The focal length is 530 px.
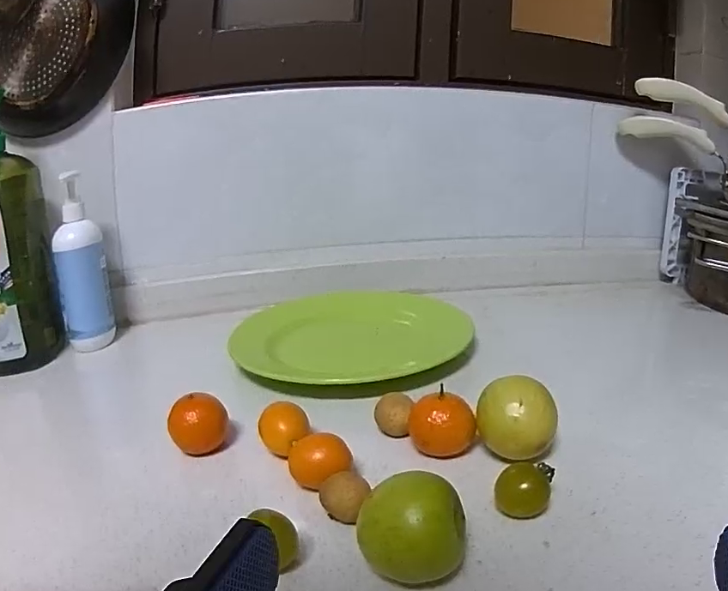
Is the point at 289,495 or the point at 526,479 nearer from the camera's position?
the point at 526,479

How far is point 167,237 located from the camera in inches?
23.49

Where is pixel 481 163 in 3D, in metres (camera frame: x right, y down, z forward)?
(0.136, -0.163, 0.621)

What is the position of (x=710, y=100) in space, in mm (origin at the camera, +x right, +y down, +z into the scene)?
(405, -260, 520)

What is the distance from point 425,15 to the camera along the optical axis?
62.2cm

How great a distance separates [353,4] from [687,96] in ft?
1.436

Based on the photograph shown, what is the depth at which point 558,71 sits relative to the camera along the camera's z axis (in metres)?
0.660

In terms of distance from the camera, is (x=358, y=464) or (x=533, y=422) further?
(x=358, y=464)

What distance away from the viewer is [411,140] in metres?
0.602

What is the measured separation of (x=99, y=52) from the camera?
0.491 m

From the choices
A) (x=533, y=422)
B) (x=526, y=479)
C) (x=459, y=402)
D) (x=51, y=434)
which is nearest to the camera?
(x=526, y=479)

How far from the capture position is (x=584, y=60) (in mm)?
657

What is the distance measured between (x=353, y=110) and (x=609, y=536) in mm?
511

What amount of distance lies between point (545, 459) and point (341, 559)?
0.468 ft

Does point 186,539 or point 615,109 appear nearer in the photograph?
point 186,539

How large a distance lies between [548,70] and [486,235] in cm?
25.9

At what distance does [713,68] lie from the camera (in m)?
0.600

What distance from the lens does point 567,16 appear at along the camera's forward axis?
64.5 centimetres

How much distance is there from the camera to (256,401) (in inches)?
15.53

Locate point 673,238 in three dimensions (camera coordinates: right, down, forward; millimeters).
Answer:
(419, -91, 638)

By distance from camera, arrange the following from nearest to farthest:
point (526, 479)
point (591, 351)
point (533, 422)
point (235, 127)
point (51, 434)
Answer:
point (526, 479) < point (533, 422) < point (51, 434) < point (591, 351) < point (235, 127)

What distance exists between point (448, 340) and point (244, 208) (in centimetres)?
29.8

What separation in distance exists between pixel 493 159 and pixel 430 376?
323mm
